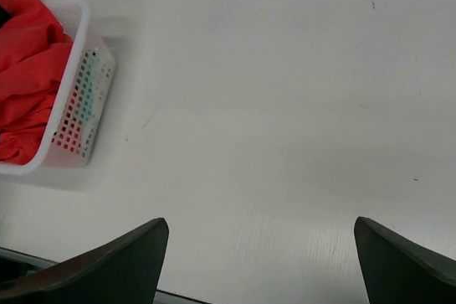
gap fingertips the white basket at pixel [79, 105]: 44 centimeters
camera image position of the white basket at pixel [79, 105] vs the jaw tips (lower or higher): higher
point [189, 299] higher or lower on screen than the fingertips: lower
